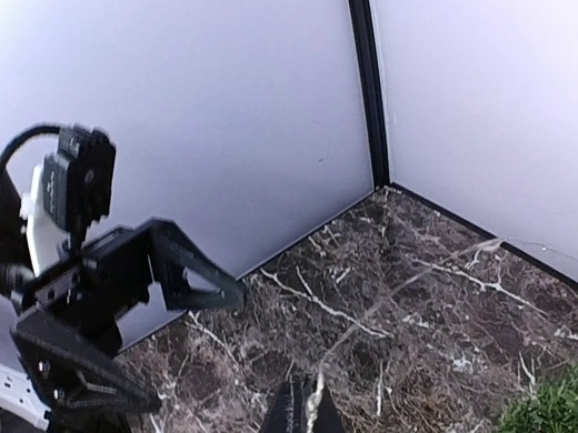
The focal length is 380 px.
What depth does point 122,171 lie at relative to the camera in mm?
558

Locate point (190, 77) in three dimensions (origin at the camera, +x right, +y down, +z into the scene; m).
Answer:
(-0.155, -0.216, 0.555)

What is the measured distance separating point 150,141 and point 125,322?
345 millimetres

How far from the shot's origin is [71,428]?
391 millimetres

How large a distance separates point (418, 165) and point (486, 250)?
241mm

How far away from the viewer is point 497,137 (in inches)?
22.38

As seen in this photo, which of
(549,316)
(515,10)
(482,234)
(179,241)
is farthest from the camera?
(482,234)

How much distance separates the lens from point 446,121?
0.652 metres

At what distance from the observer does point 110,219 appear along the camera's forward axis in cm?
57.6

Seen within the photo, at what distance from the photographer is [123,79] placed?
1.629ft

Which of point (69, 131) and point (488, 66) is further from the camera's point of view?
point (488, 66)

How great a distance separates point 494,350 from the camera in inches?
19.18

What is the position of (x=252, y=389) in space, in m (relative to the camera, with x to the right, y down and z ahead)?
(-0.056, 0.262, 0.536)

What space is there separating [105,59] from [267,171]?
1.183 feet

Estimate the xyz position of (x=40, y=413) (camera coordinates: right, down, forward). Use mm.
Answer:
(-308, 246, 361)

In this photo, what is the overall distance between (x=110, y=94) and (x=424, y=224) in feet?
2.004

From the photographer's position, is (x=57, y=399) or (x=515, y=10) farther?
(x=515, y=10)

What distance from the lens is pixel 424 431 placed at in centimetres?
42.7

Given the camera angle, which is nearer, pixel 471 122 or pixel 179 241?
pixel 179 241

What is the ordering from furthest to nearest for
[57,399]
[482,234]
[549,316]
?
1. [482,234]
2. [549,316]
3. [57,399]

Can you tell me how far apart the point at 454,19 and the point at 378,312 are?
0.496 metres

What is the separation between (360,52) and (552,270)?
559 millimetres

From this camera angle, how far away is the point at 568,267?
21.52 inches
